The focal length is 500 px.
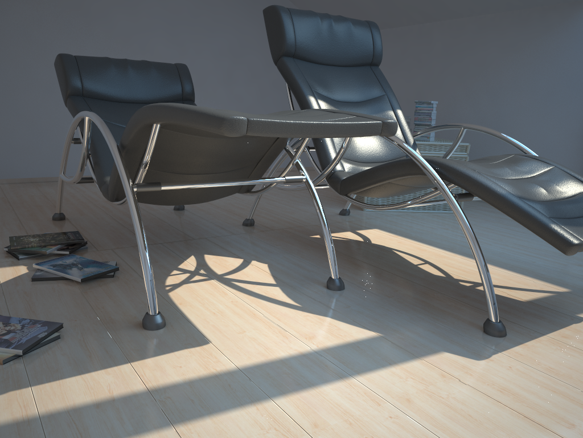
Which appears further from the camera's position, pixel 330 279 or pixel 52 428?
pixel 330 279

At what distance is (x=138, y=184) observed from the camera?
1.77 meters

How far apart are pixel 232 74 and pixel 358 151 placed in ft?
9.49

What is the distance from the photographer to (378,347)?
5.16ft

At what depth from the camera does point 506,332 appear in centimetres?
171

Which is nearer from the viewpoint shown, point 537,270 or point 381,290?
point 381,290

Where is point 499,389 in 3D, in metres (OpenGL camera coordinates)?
(0.56, -0.46, -1.36)

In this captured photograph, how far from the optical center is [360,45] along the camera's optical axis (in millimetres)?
2964

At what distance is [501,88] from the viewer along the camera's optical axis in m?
4.02

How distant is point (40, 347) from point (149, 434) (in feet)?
1.87

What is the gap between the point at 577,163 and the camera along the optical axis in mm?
3585

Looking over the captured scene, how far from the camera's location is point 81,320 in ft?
5.50

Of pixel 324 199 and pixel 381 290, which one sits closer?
pixel 381 290

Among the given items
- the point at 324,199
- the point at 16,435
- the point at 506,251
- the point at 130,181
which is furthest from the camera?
the point at 324,199

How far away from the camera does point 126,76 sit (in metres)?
2.84

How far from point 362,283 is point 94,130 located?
1471mm

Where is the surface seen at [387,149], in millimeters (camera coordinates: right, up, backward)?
(524, 378, -2757)

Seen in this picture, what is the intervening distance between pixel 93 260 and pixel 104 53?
9.40 feet

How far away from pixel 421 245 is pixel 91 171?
1.76 metres

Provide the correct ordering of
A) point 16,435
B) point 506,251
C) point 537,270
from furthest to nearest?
point 506,251, point 537,270, point 16,435

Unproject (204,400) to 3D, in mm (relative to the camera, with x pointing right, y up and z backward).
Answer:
(-216, -450, -1254)

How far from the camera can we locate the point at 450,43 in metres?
4.39

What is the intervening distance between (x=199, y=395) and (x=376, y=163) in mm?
1724
